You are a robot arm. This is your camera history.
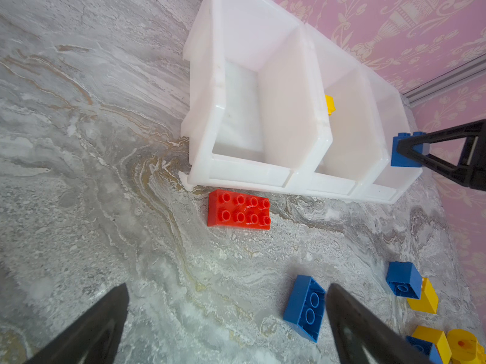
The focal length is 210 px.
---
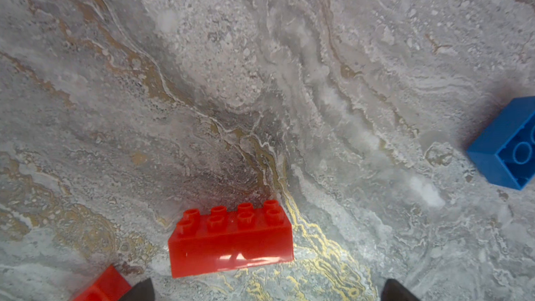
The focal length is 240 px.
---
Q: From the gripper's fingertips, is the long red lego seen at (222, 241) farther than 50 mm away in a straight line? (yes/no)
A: No
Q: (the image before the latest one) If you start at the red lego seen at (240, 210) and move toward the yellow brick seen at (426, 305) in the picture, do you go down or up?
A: Down
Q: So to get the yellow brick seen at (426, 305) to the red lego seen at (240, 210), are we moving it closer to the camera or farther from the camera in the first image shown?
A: Closer
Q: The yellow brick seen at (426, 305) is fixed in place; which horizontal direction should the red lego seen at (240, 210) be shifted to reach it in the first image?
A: Right
